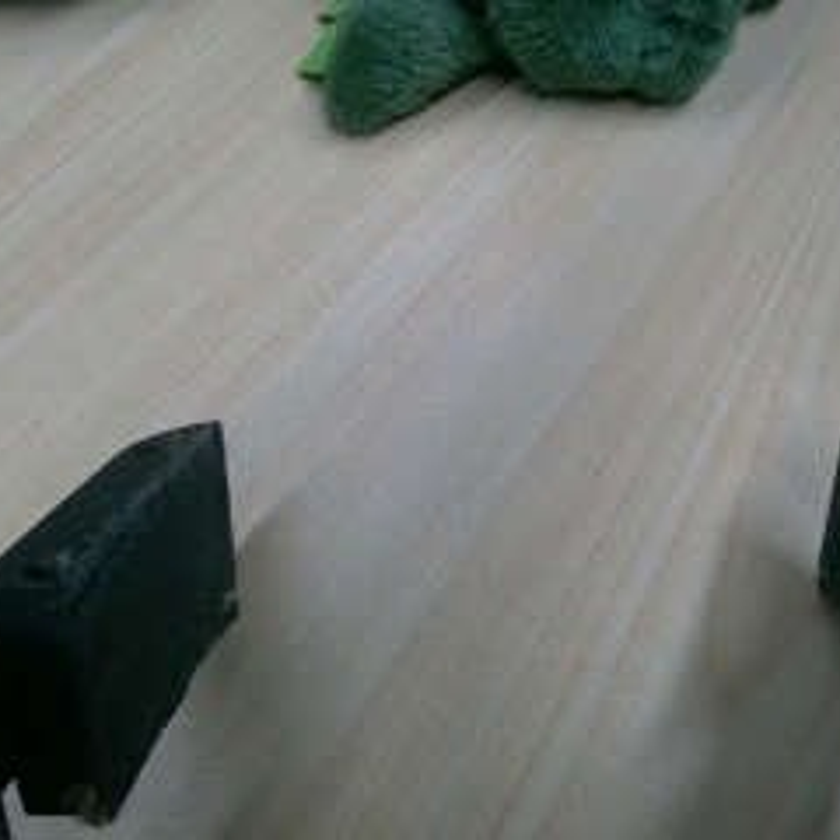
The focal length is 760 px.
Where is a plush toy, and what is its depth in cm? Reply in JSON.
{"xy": [404, 50], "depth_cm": 13.8}
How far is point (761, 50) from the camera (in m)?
0.16
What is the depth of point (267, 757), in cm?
9.3
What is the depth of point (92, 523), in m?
0.07
